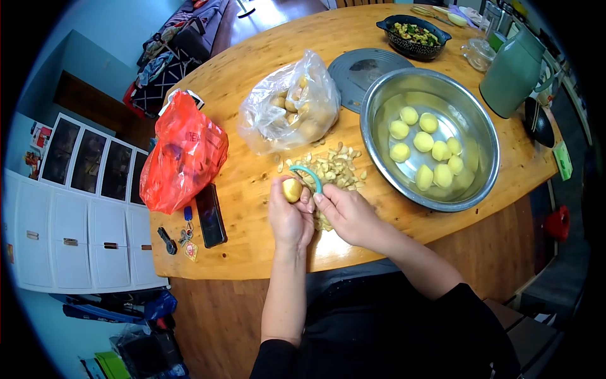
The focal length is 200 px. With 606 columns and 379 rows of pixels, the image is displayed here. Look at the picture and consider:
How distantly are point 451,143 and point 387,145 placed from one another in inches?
6.00

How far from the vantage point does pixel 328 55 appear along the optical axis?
48.7cm

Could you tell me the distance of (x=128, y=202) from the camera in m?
1.304

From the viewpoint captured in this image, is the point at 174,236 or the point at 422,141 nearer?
the point at 422,141

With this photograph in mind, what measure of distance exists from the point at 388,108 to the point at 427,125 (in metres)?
0.099

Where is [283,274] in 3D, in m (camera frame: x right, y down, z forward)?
(-0.032, 0.146, 0.338)

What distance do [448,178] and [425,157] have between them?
0.074 m

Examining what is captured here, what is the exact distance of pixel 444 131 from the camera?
1.086ft

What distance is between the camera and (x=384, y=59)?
42.6cm

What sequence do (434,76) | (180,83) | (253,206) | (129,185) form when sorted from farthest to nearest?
(129,185) > (180,83) > (253,206) > (434,76)

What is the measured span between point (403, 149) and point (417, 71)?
180 millimetres

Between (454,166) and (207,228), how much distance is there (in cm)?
62.0

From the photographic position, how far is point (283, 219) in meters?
0.320

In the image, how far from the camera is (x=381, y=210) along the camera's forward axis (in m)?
0.380

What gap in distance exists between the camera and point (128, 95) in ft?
5.398

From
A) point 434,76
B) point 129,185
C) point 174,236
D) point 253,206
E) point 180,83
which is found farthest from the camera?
point 129,185

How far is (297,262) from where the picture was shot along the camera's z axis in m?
0.345

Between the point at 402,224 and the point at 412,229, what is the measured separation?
0.080ft

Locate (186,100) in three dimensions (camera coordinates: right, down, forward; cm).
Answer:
(-29.7, -24.7, 39.5)

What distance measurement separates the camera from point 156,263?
55.2cm

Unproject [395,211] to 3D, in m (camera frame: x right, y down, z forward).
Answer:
(0.196, 0.033, 0.371)

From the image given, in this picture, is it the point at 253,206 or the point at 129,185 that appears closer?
the point at 253,206
